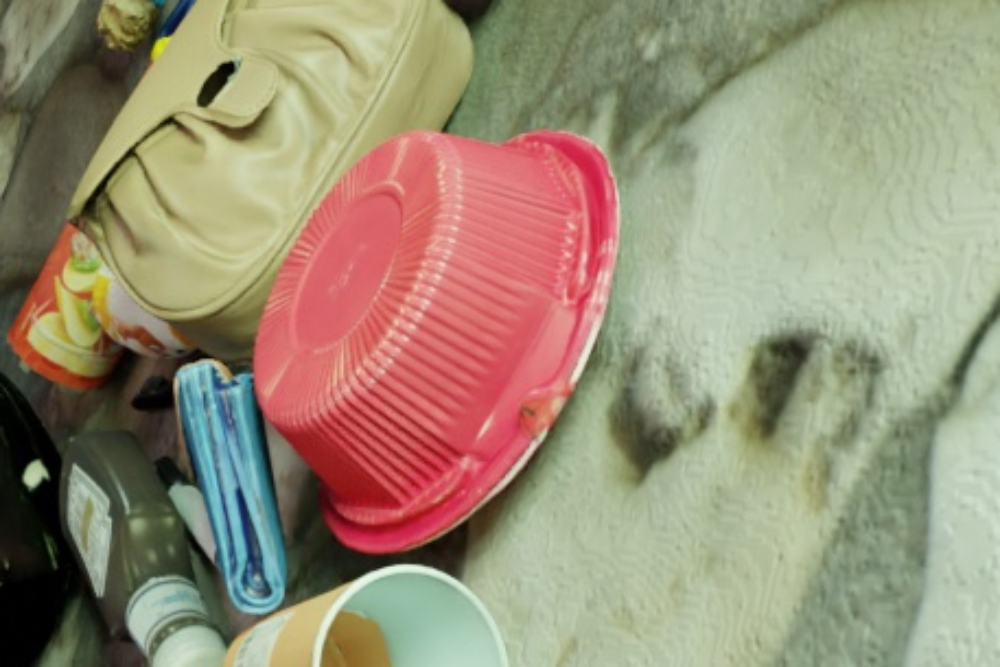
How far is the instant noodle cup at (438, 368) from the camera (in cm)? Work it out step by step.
Opposite edges: (414, 131), (414, 550)
Physical size across the view ≈ 17.0 cm
Size in the image = 550 - 131 = 419 px
Focal length ≈ 2010 px
Depth = focal length · physical size / size in the image = 2010 · 17.0 / 419 = 81.6 cm
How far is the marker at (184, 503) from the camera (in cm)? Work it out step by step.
Opposite edges: (161, 456), (211, 561)
Physical size across the view ≈ 5.9 cm
Size in the image = √((211 - 161)² + (561 - 456)²) = 116 px
Depth = focal length · physical size / size in the image = 2010 · 5.9 / 116 = 102.2 cm
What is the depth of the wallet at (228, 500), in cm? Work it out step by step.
Opposite edges: (204, 359), (267, 615)
Physical size across the view ≈ 11.4 cm
Size in the image = √((267 - 204)² + (615 - 359)²) = 264 px
Depth = focal length · physical size / size in the image = 2010 · 11.4 / 264 = 86.8 cm
